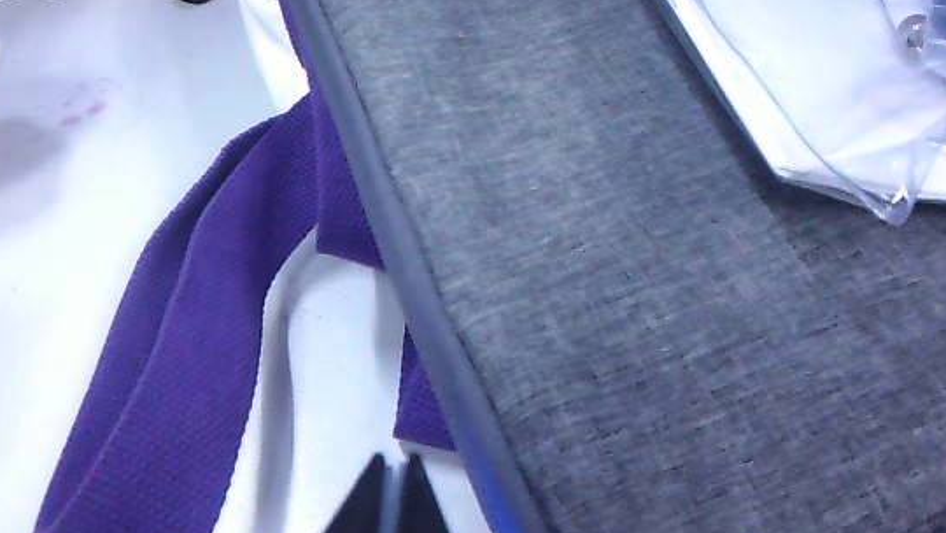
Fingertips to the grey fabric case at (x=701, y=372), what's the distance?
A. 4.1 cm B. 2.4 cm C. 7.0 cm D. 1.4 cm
C.
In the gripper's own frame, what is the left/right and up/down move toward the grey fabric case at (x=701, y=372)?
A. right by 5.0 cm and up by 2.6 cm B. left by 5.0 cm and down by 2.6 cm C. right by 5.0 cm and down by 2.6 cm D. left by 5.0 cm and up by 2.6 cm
C.
